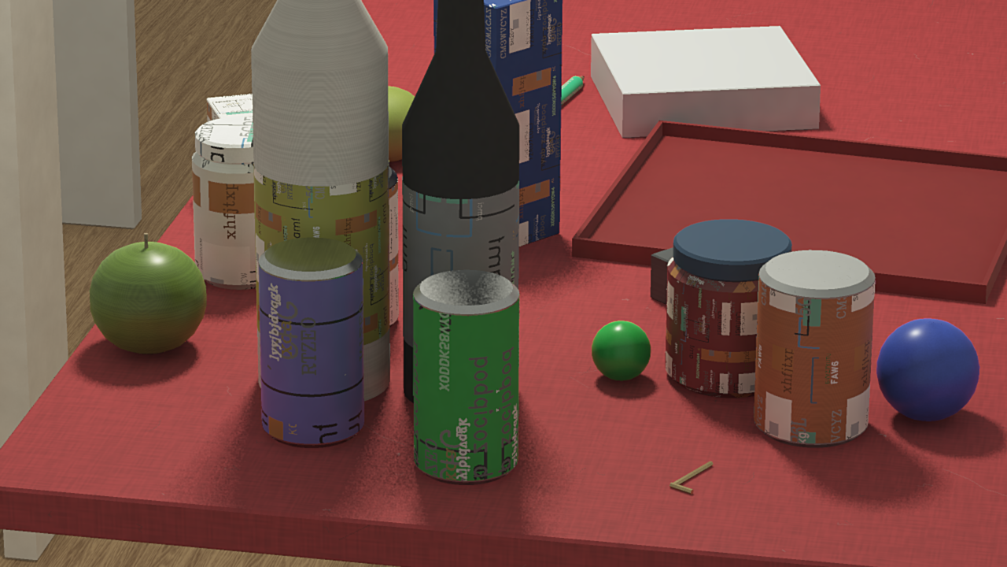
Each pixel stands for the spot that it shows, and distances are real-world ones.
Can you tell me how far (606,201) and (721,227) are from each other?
292 mm

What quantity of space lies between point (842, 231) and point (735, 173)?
13.8 cm

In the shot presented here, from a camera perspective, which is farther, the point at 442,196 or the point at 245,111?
the point at 245,111

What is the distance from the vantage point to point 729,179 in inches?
108.65

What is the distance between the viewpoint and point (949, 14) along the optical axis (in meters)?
3.14

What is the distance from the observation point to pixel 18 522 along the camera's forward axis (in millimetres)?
2269

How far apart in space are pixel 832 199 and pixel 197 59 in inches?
117.22

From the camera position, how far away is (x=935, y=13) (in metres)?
3.15

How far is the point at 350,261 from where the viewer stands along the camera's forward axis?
2.29 metres

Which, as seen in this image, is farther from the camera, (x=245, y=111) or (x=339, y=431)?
(x=245, y=111)

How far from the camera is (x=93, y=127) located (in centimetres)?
489.0

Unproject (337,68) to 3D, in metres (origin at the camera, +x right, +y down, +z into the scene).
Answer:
(-0.105, -0.136, 2.290)

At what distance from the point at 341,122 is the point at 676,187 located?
499 millimetres

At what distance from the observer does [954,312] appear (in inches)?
99.65

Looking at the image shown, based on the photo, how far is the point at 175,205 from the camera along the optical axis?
197.85 inches

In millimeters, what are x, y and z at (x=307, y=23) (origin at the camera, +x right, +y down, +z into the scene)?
(-124, -165, 2292)

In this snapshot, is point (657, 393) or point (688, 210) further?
point (688, 210)

